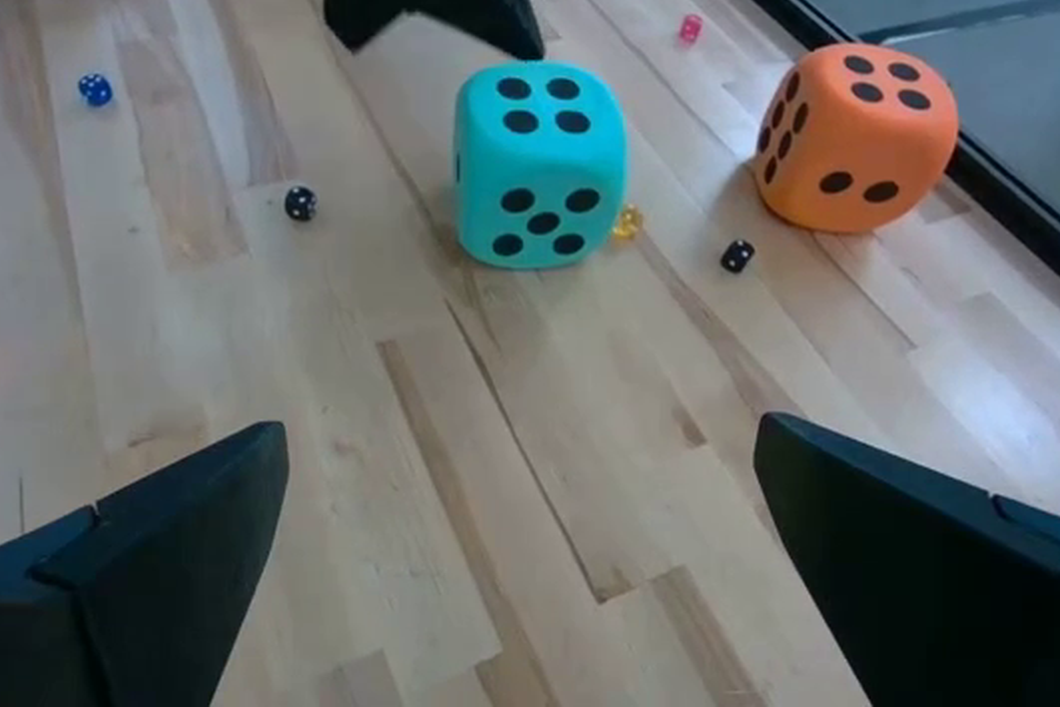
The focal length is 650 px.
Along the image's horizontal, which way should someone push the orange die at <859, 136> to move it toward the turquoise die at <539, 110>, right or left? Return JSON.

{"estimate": "left"}

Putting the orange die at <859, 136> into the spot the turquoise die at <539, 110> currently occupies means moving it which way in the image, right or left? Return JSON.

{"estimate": "left"}

